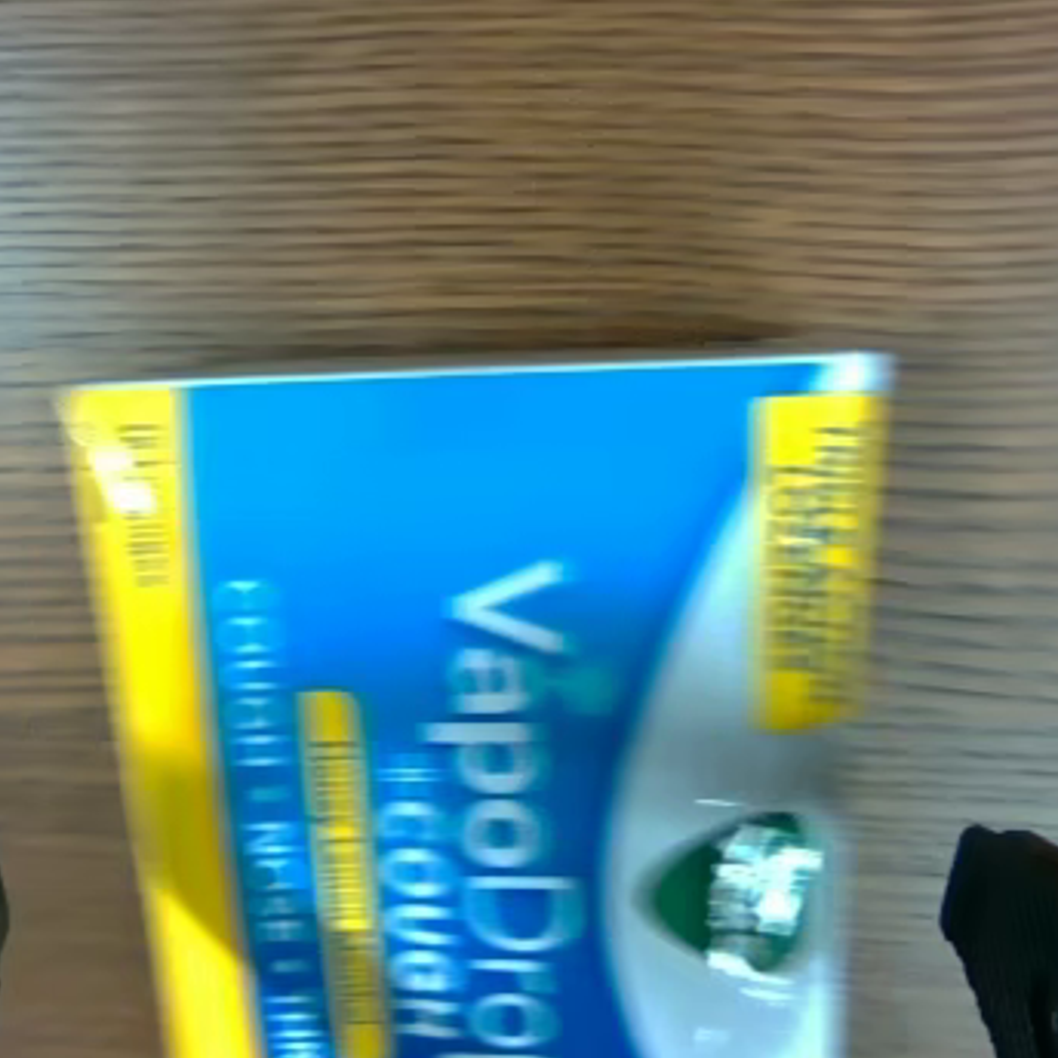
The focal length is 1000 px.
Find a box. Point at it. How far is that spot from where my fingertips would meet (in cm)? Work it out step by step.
Where the fingertips would meet: at (502, 870), depth ≈ 9.5 cm
Box: at (484, 585), depth ≈ 9.9 cm
Ahead = object depth - fingertip depth = 9.9 - 9.5 = 0.4 cm
Right of the fingertips ≈ -0.2 cm
Down from the fingertips ≈ -2.7 cm
Straight-line distance = sqrt(ahead^2 + right^2 + down^2) = sqrt(0.4^2 + (-0.2)^2 + (-2.7)^2) = 2.7 cm
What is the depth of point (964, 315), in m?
0.121
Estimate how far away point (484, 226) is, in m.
0.121
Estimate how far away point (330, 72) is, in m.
0.118
